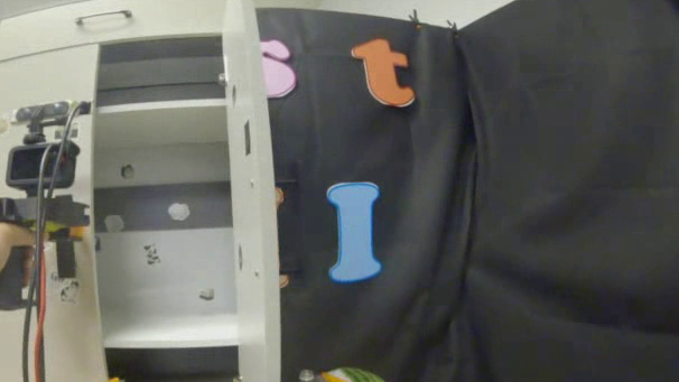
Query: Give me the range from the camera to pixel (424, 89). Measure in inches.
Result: 44.8 inches.
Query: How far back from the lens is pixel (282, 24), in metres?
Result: 1.039 metres.
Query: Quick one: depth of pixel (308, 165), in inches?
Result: 38.5 inches.
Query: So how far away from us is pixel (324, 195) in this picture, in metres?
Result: 0.983 metres.
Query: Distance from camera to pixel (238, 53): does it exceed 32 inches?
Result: No.
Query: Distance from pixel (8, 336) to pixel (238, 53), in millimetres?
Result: 613 millimetres.
